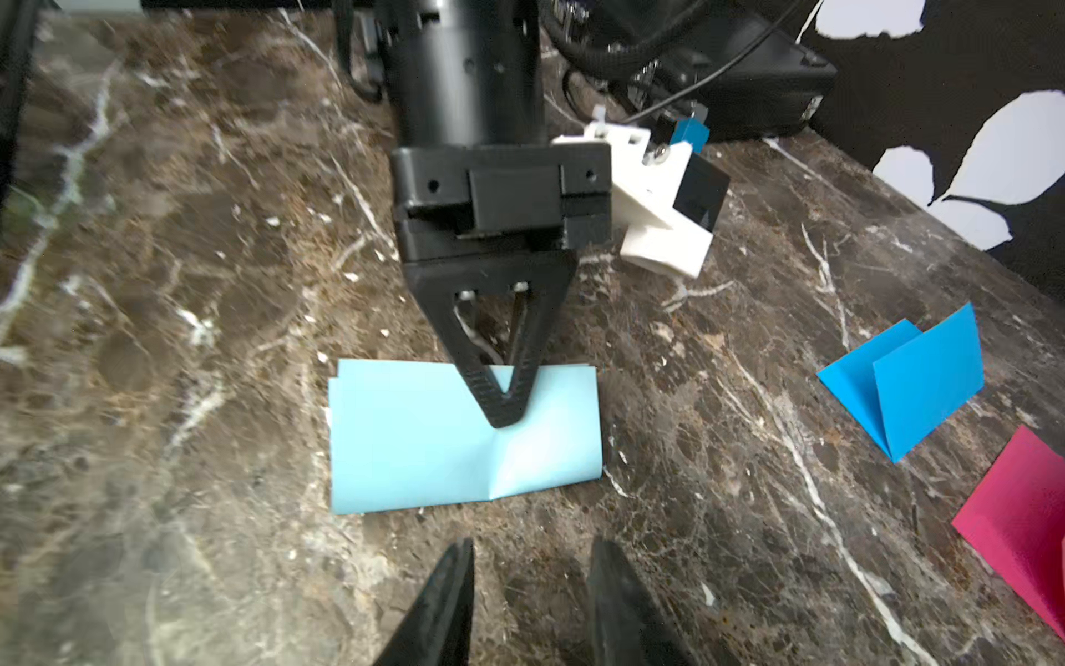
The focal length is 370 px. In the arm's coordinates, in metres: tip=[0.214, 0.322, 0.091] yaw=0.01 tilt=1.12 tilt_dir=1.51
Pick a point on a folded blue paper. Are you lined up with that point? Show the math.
Folded blue paper: at (911, 381)
Where the gripper would land if lowered vertically: (503, 590)
Error right in the picture ≈ 0.242 m
Error up in the picture ≈ 0.104 m
Picture right, in the arm's axes = (cos(yaw), sin(yaw)) = (cos(0.01), sin(0.01)) = (1.000, 0.010)
Picture up, in the arm's axes = (-sin(yaw), cos(yaw)) = (-0.010, 1.000)
Move = error right · picture right + error up · picture up = 0.242 · (1.000, 0.010) + 0.104 · (-0.010, 1.000) = (0.241, 0.106) m
Goal = tip + move = (0.214, 0.322) + (0.241, 0.106) = (0.455, 0.428) m
Distance to move = √(0.241² + 0.106²) = 0.263 m
Lined up (within 0.02 m)? 0.263 ≥ 0.02, so no
